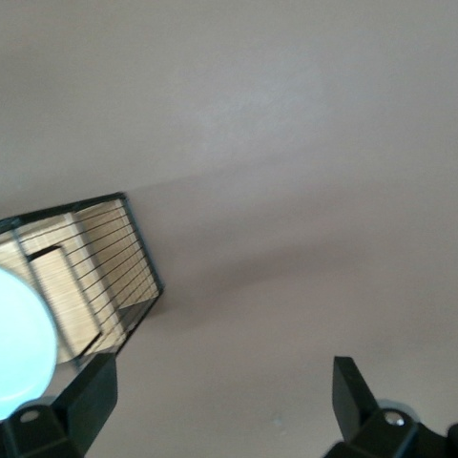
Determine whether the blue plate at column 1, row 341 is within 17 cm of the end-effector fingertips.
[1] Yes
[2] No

2

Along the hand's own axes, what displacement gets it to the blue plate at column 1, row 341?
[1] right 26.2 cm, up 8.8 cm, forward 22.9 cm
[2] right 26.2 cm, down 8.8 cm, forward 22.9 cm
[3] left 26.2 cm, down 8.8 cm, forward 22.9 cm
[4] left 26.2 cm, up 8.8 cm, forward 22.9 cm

3

